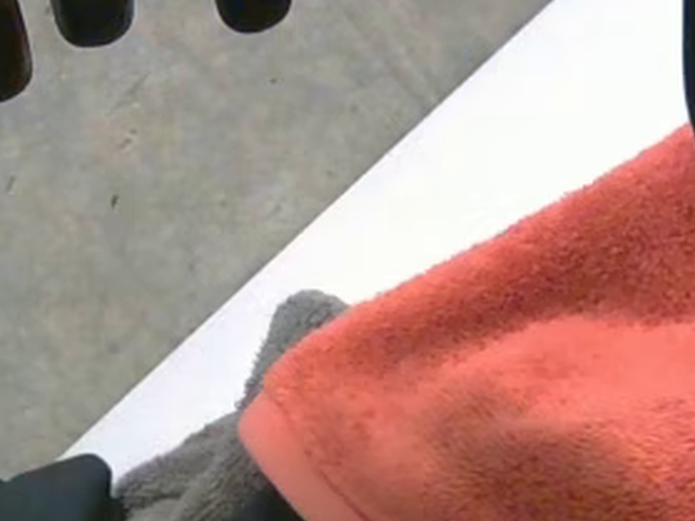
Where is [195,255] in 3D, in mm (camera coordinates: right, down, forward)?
(-102, -3, 652)

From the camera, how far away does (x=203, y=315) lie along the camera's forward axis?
0.66 m

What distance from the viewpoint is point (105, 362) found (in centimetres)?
64.2

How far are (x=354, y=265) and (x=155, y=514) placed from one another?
23.9 cm

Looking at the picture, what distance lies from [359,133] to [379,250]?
169 mm

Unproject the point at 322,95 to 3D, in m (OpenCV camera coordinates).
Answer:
(-0.018, -0.108, 0.666)

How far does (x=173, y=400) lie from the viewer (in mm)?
581

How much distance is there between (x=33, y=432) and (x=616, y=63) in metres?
0.42

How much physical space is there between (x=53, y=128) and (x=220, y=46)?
11.9 cm

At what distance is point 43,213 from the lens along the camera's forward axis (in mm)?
617

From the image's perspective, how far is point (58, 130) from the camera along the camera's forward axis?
24.16 inches

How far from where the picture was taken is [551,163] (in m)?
0.47

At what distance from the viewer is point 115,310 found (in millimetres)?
640

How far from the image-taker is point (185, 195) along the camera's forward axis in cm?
64.5

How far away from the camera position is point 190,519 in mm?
302

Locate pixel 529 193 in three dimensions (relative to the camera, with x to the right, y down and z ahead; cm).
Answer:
(8.2, -2.9, 45.6)

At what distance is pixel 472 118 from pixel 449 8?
0.373 ft
